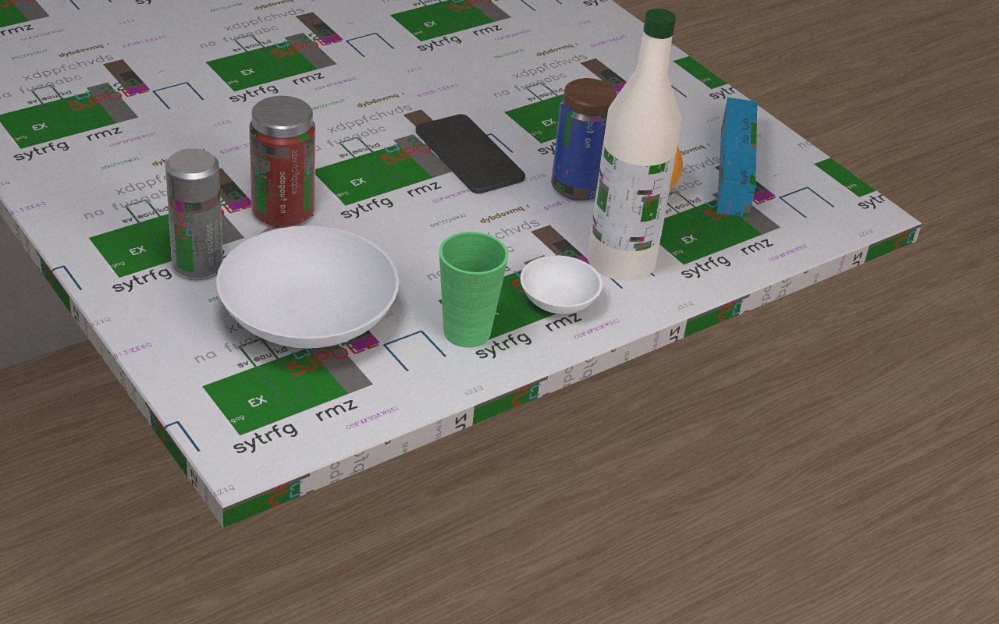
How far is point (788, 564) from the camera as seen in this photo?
2.32 m

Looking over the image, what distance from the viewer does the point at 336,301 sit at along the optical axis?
5.336 ft

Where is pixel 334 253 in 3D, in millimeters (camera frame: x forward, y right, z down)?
(1654, -174, -61)

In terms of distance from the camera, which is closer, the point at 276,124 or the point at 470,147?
the point at 276,124

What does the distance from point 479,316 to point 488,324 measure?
0.02 m

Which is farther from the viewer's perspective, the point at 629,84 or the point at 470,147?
the point at 470,147

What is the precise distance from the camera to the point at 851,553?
2.35m

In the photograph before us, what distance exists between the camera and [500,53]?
80.75 inches

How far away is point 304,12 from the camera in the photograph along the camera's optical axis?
6.866 feet

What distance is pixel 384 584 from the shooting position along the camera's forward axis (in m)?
2.23

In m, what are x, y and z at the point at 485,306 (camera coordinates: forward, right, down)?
(1.557, -0.014, -0.005)

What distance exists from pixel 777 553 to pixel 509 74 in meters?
0.84

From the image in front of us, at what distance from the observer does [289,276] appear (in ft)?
5.40

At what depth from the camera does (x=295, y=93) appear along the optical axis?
193.7cm

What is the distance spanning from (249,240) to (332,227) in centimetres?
13.2

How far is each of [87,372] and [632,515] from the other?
2.954ft

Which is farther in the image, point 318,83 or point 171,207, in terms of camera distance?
point 318,83
